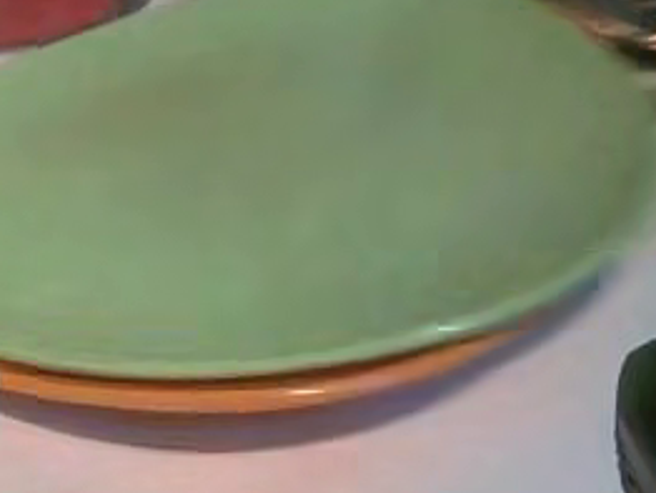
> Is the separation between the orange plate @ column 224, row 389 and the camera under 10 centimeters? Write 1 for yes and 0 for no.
0
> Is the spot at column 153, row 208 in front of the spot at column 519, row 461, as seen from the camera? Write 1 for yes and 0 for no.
0
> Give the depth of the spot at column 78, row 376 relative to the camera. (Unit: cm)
19.9
